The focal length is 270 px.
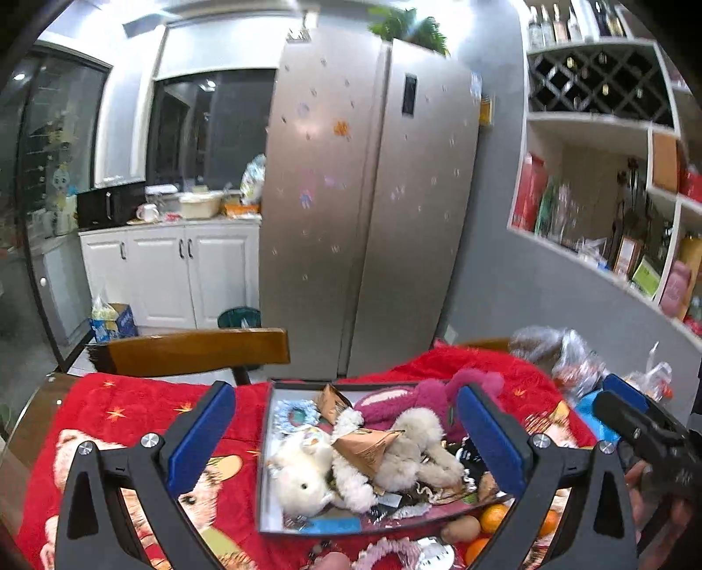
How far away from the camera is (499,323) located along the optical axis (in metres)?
1.00

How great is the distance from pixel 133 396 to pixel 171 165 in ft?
6.14

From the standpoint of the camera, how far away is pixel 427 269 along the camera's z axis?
121.0 cm

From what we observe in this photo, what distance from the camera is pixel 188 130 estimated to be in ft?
4.51

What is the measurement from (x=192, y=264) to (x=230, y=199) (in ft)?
1.53

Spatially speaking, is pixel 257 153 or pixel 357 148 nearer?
pixel 357 148

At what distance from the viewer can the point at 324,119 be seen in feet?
2.76

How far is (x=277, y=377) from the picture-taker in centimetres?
136.4

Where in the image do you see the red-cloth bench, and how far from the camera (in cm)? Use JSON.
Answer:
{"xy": [131, 408], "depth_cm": 28.3}

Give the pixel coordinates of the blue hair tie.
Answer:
(295, 415)

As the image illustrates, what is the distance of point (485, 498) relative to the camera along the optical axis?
0.21 meters

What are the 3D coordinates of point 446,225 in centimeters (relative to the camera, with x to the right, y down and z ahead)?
(45.9, -35.0, 112.6)

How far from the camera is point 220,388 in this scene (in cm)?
10.0

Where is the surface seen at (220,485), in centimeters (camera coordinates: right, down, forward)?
(-14.3, 21.0, 23.2)

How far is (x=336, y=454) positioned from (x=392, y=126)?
108.5 centimetres

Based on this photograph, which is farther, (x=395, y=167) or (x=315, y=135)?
(x=395, y=167)

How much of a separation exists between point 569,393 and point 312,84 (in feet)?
4.04

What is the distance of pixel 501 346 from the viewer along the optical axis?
608 mm

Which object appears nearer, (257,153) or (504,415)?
(504,415)
